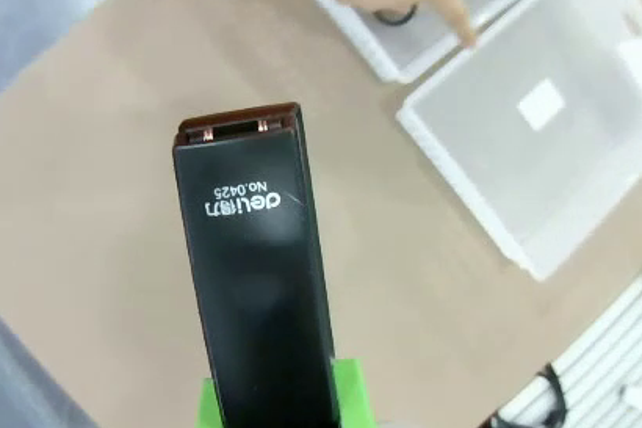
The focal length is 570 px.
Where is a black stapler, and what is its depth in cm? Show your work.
Pixel: (257, 326)
Edges: (206, 344), (329, 325)
Size in the image = √((329 − 206)² + (344 − 325)²) = 124 px
Physical size ≈ 2.6 cm
Depth = focal length × physical size / size in the image = 570 × 2.6 / 124 = 12.0 cm
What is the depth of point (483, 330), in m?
0.57
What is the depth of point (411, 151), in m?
0.55
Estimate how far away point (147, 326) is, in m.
0.55
